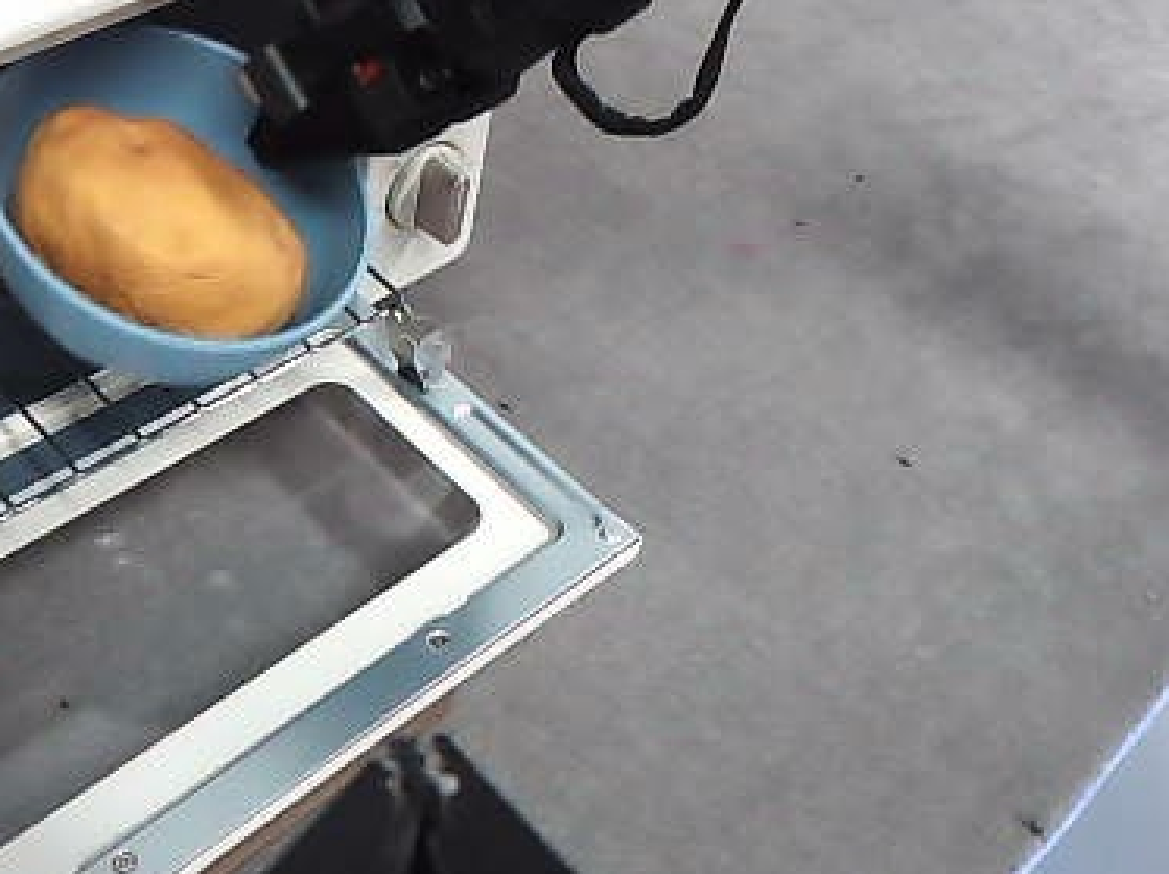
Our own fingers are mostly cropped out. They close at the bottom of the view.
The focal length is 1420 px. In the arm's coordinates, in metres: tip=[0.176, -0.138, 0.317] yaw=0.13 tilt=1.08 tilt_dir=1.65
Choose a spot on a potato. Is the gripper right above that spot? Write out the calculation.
Potato: pixel (126, 205)
Spot straight below the gripper: below the picture
Error right in the picture: about -0.076 m
Error up in the picture: about 0.295 m
Picture right, in the arm's axes = (cos(yaw), sin(yaw)) = (cos(0.13), sin(0.13)) = (0.992, 0.130)
Picture up, in the arm's axes = (-sin(yaw), cos(yaw)) = (-0.130, 0.992)
Move = error right * picture right + error up * picture up = -0.076 * (0.992, 0.130) + 0.295 * (-0.130, 0.992) = (-0.114, 0.283) m
Target = tip + move = (0.176, -0.138) + (-0.114, 0.283) = (0.062, 0.145) m
Distance to move = sqrt((-0.114)^2 + 0.283^2) = 0.305 m
Lined up (within 0.02 m)? 0.305 >= 0.02, so no
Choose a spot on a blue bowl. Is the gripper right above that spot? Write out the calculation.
Blue bowl: pixel (133, 70)
Spot straight below the gripper: below the picture
Error right in the picture: about -0.079 m
Error up in the picture: about 0.349 m
Picture right, in the arm's axes = (cos(yaw), sin(yaw)) = (cos(0.13), sin(0.13)) = (0.992, 0.130)
Picture up, in the arm's axes = (-sin(yaw), cos(yaw)) = (-0.130, 0.992)
Move = error right * picture right + error up * picture up = -0.079 * (0.992, 0.130) + 0.349 * (-0.130, 0.992) = (-0.124, 0.336) m
Target = tip + move = (0.176, -0.138) + (-0.124, 0.336) = (0.052, 0.198) m
Distance to move = sqrt((-0.124)^2 + 0.336^2) = 0.358 m
Lined up (within 0.02 m)? 0.358 >= 0.02, so no
